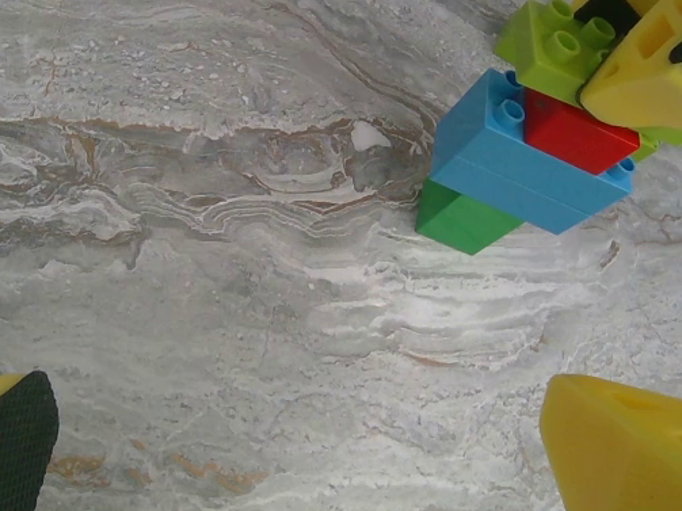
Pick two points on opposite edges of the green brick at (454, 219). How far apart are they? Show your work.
True span ≈ 3.7 cm
Edges: (421, 205), (498, 239)
Apparent span = √((498 − 421)² + (239 − 205)²) = 84 px
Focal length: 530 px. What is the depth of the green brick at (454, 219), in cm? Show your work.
Distance = focal length × true span / apparent span = 530 × 3.7 / 84 = 23.3 cm
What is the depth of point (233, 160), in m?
0.240
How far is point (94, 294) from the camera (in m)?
0.194
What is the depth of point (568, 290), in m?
0.266
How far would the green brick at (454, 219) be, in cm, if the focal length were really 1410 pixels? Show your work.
Distance = focal length × true span / apparent span = 1410 × 3.7 / 84 = 62.1 cm
